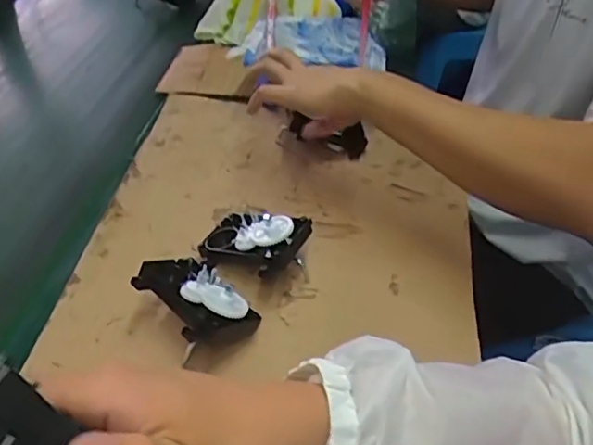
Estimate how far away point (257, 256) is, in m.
0.541
